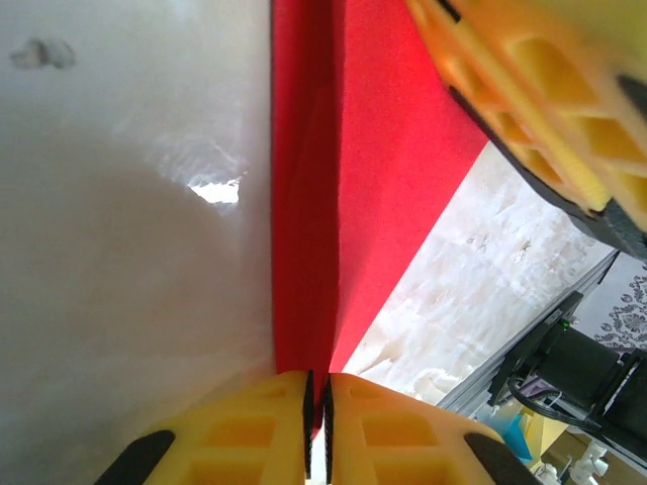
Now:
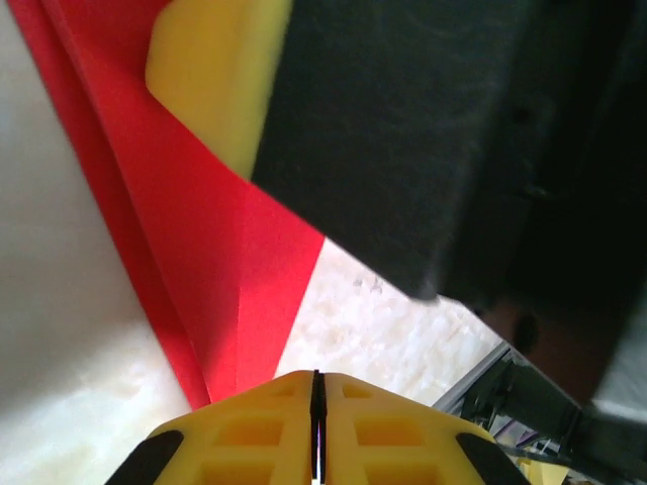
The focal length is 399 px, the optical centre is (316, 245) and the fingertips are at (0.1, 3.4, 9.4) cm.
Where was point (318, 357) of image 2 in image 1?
[417, 316]
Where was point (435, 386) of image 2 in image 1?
[489, 347]
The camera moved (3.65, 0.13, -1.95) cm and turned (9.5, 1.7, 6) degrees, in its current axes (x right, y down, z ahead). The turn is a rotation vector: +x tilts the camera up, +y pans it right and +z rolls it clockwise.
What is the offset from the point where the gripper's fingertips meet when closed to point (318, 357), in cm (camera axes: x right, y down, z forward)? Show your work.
Match in image 1: (417, 316)
Lens distortion: small
With the camera's turn undone = (417, 316) rotated by (-9.5, -1.7, -6) degrees = (419, 375)
Parallax in x = 419 − 318 = 101 px
Pixels from centre = 419 − 316 = 103 px
Depth = (focal length × move right − pixels from centre × move ahead) ÷ parallax = (399 × 3.65 − 103 × (-1.95)) ÷ 101 = (1456.35 − (-200.85)) ÷ 101 = 1657.2 ÷ 101 = 16.4 cm
Right of the camera = (x − centre x) × depth ÷ focal length = (318 − 316) × 16.4 ÷ 399 = 0.1 cm
Down from the camera = (y − centre y) × depth ÷ focal length = (357 − 245) × 16.4 ÷ 399 = 4.6 cm
From the fingertips = (right, down, depth) − fingertips = (0.1, 4.6, 16.4) − (0.1, 3.4, 9.4) = (0.0, 1.2, 7.0) cm
Between the fingers? no
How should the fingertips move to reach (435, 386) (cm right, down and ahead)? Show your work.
Match in image 1: (489, 347)
Lens distortion: small
With the camera's turn undone = (489, 347) rotated by (-9.5, -1.7, -6) degrees = (498, 400)
Parallax in x = 498 − 435 = 63 px
Pixels from centre = 498 − 316 = 182 px
Depth = (focal length × move right − pixels from centre × move ahead) ÷ parallax = (399 × 3.65 − 182 × (-1.95)) ÷ 63 = (1456.35 − (-354.9)) ÷ 63 = 1811.25 ÷ 63 = 28.8 cm
Right of the camera = (x − centre x) × depth ÷ focal length = (435 − 316) × 28.8 ÷ 399 = 8.6 cm
Down from the camera = (y − centre y) × depth ÷ focal length = (386 − 245) × 28.8 ÷ 399 = 10.2 cm
From the fingertips = (right, down, depth) − fingertips = (8.6, 10.2, 28.8) − (0.1, 3.4, 9.4) = (8.5, 6.8, 19.4) cm
Between the fingers? no
